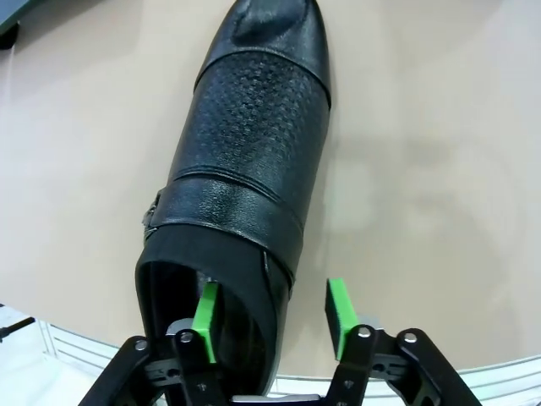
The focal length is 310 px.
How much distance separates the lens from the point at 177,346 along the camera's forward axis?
0.296 ft

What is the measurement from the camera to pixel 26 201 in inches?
10.21

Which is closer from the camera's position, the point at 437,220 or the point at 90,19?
the point at 437,220

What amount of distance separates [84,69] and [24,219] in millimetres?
179

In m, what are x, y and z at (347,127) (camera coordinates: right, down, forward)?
(0.048, -0.051, 0.181)

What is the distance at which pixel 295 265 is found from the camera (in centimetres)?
13.9

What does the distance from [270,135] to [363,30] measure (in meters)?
0.11

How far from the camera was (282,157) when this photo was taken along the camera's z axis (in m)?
0.14

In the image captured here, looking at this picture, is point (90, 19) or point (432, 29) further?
point (90, 19)

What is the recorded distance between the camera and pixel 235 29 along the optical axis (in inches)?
5.85

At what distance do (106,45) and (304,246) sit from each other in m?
0.24

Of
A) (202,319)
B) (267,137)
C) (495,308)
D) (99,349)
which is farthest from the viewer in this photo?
(99,349)

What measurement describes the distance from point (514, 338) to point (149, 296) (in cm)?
25.5

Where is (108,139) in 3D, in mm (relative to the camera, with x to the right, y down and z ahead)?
(-132, -57, 221)

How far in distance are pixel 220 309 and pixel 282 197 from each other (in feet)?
0.18

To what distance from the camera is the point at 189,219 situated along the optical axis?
121mm

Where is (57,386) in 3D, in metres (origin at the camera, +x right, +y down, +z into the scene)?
(-0.410, 0.343, 0.414)

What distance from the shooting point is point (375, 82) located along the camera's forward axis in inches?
6.79

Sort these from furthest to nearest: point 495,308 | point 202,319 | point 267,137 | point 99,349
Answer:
point 99,349
point 495,308
point 267,137
point 202,319

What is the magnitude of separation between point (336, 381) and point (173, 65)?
8.58 inches

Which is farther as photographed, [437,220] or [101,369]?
[101,369]

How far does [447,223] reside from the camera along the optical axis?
6.82 inches

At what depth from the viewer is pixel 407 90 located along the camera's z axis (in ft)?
0.55
